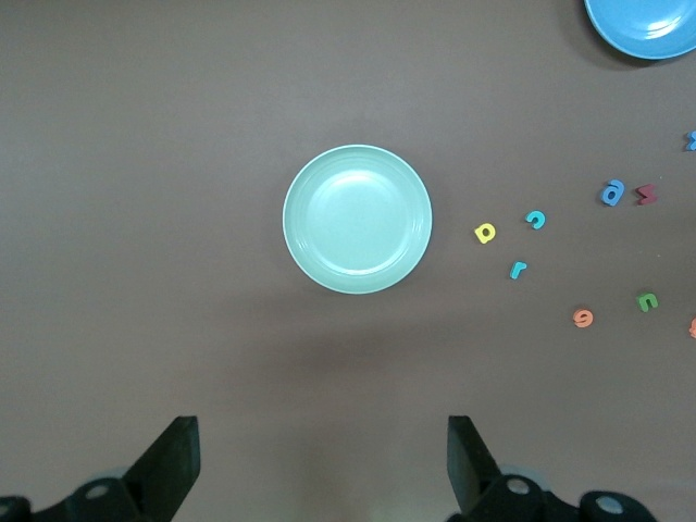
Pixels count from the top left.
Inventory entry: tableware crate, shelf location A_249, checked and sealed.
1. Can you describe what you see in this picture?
A pale green plate sits on a grey surface with small colourful letters scattered to its right, part of a blue dish in the top right corner, and two black gripper fingers at the bottom edge.
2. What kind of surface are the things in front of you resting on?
They are resting on a plain, smooth grey surface.
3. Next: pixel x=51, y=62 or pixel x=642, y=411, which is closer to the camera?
Pixel x=51, y=62.
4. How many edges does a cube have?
Twelve edges
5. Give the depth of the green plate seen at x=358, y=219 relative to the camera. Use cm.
58 centimeters.
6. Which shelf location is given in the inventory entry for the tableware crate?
The shelf location is A_249.
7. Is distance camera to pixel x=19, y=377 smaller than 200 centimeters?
Yes.
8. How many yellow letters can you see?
There is one yellow letter.
